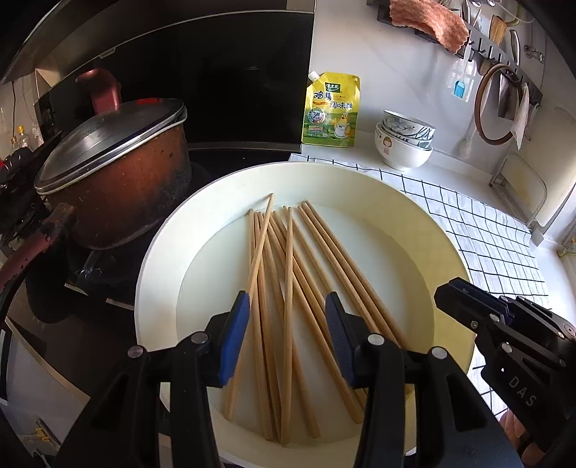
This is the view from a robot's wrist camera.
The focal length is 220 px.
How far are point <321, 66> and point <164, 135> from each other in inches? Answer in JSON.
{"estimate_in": 15.4}

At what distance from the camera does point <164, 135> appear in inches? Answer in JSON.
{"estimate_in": 6.0}

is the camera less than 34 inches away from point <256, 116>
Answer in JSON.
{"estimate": true}

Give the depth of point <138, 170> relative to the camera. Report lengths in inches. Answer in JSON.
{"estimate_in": 5.7}

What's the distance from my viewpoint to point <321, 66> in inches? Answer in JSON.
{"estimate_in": 14.1}

